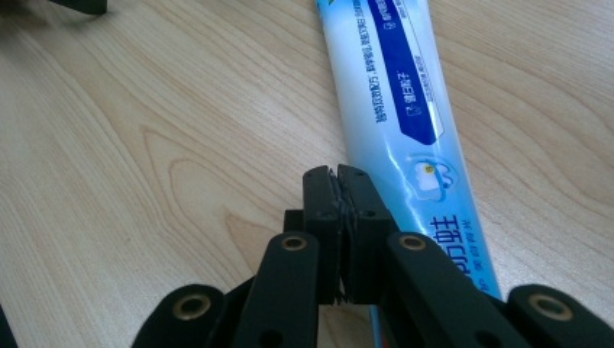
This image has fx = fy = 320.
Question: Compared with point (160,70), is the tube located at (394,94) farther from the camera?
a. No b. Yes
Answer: a

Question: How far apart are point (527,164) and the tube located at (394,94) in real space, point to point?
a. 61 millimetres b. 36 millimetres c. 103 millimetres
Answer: a

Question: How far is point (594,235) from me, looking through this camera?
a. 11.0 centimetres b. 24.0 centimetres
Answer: a

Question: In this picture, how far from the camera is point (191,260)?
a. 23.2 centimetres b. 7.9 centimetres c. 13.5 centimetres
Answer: c

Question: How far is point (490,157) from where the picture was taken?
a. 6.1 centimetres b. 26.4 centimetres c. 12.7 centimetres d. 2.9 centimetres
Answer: c

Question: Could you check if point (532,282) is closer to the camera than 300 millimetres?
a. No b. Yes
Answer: b

